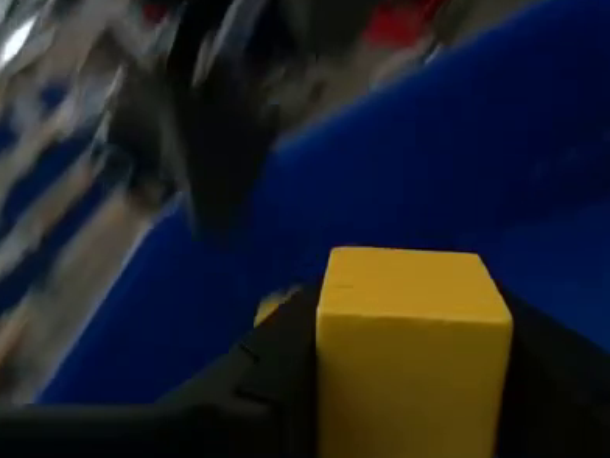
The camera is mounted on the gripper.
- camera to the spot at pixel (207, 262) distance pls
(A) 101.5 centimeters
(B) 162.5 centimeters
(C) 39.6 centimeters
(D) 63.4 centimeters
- D
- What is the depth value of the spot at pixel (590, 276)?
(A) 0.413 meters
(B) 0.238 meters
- A
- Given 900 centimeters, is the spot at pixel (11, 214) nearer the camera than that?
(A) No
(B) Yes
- B
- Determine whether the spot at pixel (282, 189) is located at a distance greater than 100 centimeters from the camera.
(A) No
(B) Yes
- A
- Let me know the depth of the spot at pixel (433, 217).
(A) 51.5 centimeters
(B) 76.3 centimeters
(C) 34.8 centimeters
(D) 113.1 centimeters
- A
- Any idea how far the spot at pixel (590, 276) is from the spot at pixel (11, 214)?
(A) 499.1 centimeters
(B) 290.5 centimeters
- A
